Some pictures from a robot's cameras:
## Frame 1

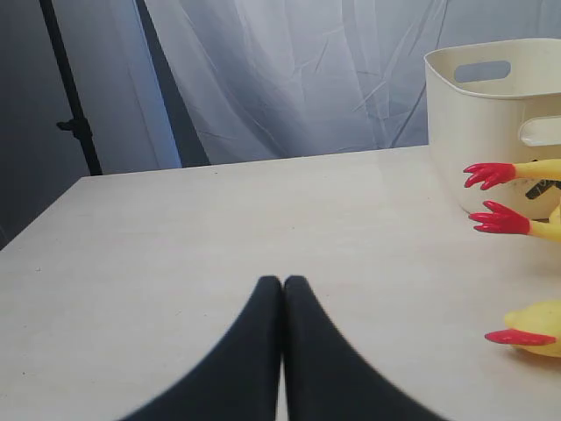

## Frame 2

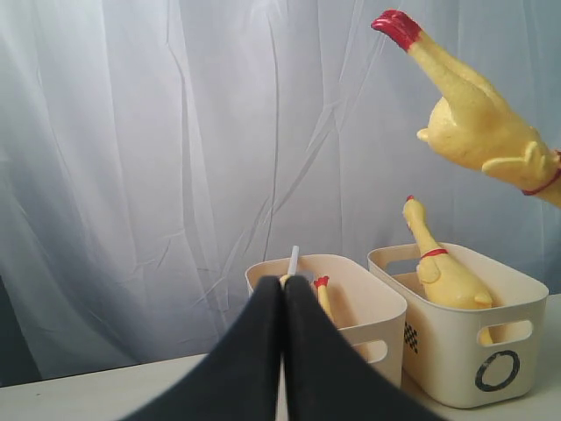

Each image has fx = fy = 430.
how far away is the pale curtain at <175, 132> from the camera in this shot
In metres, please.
0.771 metres.
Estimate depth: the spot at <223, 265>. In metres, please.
0.844 metres.
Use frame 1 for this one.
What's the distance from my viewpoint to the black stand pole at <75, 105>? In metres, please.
0.784 metres.
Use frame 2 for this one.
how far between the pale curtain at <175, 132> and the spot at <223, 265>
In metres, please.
0.271 metres.
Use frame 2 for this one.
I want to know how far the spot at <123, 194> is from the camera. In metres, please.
0.784 metres.
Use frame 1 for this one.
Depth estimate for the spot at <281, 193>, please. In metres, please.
0.593 metres.
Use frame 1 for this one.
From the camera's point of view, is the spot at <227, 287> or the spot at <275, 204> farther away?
The spot at <275, 204>.
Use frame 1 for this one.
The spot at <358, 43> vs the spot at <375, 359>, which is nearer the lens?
The spot at <375, 359>.
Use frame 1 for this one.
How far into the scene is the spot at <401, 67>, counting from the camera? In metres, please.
0.757 metres.
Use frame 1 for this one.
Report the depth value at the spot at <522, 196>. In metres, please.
0.444 metres.
